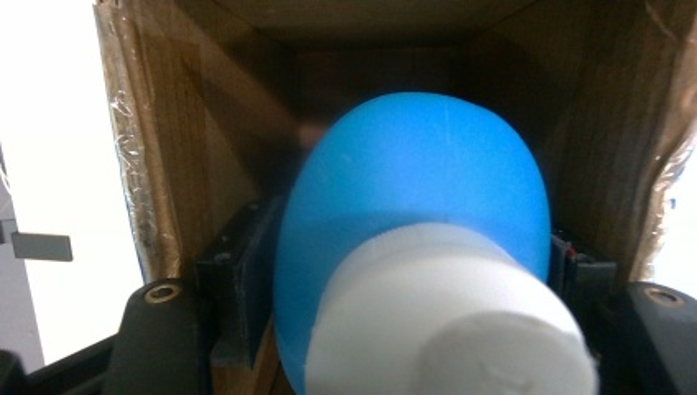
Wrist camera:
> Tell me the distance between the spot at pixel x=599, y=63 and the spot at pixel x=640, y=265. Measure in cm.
In the real scene, the spot at pixel x=599, y=63 and the spot at pixel x=640, y=265 are separated by 3.8 cm, point to point.
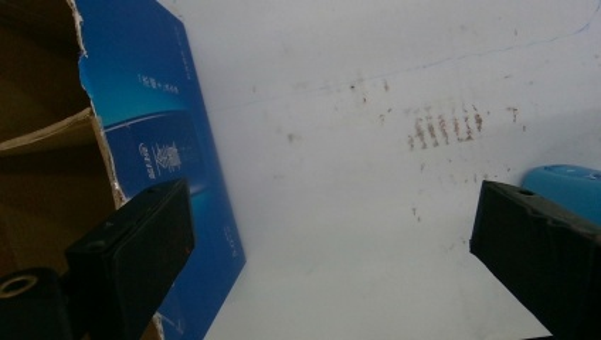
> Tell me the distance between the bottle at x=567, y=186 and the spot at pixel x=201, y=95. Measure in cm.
In the real scene, the bottle at x=567, y=186 and the spot at pixel x=201, y=95 are separated by 32.9 cm, point to point.
